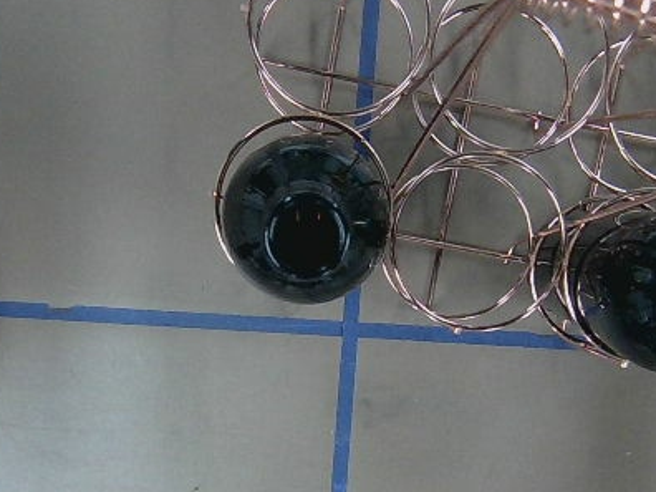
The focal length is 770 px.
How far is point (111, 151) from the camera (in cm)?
46.7
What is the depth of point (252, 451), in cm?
49.0
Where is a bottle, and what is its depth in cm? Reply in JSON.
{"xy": [307, 201], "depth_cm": 21.9}
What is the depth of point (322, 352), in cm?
48.4
